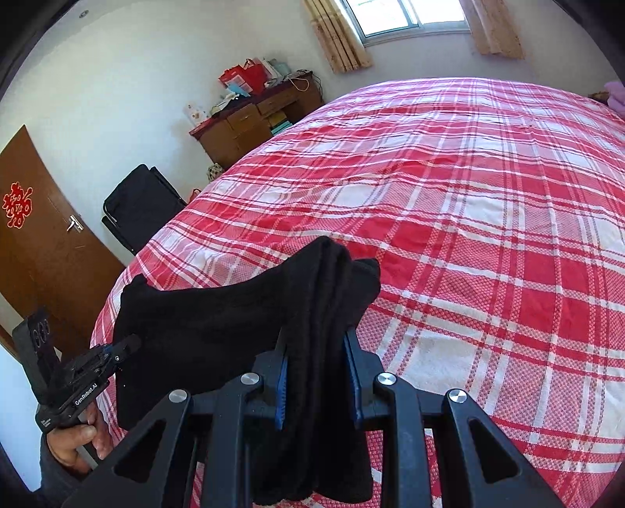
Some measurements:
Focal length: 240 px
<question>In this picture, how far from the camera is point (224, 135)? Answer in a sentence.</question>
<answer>Point (224, 135) sits 153.9 cm from the camera.</answer>
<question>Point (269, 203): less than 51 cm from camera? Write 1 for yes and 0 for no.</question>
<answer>1</answer>
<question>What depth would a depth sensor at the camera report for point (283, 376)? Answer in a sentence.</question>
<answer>Measured from the camera, point (283, 376) is 8.2 cm away.</answer>
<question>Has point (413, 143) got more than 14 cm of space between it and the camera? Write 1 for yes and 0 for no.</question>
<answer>1</answer>
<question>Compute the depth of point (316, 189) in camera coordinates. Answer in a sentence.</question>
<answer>Point (316, 189) lies at roughly 33.8 cm from the camera.</answer>
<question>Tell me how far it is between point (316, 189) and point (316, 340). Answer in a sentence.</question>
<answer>distance from point (316, 189) to point (316, 340) is roughly 27.5 cm</answer>
